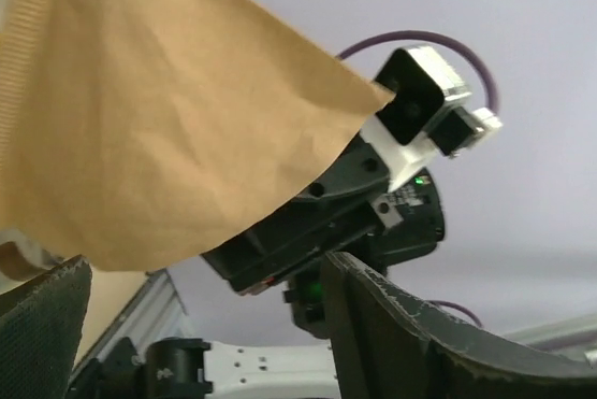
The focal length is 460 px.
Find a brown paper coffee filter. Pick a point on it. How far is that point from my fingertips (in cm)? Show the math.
Where the fingertips would meet: at (213, 259), depth: about 14.8 cm
Brown paper coffee filter: at (172, 112), depth: about 13.1 cm
Ahead = object depth - fingertip depth = 13.1 - 14.8 = -1.7 cm
Right of the fingertips: about -1.1 cm
Down from the fingertips: about -4.4 cm
Straight-line distance = sqrt(ahead^2 + right^2 + down^2) = sqrt((-1.7)^2 + (-1.1)^2 + (-4.4)^2) = 4.8 cm
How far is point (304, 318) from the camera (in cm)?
36.0
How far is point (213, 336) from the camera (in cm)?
86.9
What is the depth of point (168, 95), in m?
0.130
